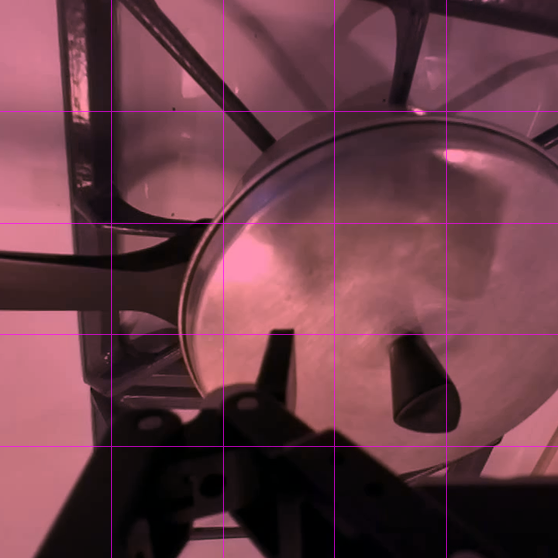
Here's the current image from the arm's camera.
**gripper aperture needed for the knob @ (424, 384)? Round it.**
0.02 m

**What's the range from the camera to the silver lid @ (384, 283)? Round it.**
0.19 m

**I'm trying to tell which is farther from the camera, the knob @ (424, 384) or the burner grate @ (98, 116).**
The burner grate

